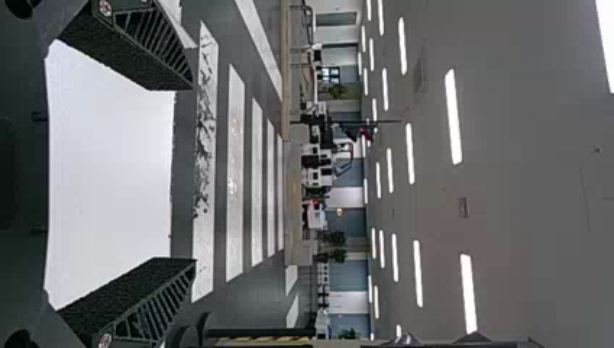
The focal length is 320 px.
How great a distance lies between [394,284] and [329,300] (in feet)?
20.67

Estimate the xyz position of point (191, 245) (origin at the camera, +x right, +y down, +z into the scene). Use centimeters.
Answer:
(-89.6, 54.6, 234.2)

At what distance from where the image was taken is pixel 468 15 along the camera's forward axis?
3715mm

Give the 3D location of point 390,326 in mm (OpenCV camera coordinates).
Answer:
(2297, 4528, 9182)

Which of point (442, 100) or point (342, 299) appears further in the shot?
point (342, 299)

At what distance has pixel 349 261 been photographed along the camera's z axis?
14.12 m

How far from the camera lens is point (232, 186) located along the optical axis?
330.2 centimetres

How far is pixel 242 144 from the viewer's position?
3.76m

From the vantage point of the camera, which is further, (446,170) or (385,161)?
(385,161)

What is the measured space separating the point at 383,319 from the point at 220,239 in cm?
930.9

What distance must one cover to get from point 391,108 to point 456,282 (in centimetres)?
515.5

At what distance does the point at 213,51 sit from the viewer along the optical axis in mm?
2886

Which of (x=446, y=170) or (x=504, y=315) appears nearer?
(x=504, y=315)

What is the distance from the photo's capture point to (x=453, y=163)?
421.3 centimetres

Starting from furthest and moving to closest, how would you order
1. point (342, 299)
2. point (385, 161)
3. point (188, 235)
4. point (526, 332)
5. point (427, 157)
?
point (342, 299), point (385, 161), point (427, 157), point (526, 332), point (188, 235)

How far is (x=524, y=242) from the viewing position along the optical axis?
8.866 feet

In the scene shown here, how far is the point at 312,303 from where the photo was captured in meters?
13.12

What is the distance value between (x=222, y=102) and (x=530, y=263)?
3.12 metres

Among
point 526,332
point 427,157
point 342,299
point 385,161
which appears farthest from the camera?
point 342,299

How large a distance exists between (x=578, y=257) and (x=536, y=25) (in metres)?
1.82

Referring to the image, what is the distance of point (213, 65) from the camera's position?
2875mm

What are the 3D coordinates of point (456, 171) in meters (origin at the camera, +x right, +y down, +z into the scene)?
(1.937, -0.011, 4.193)

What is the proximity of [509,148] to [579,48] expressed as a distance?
103.8 centimetres
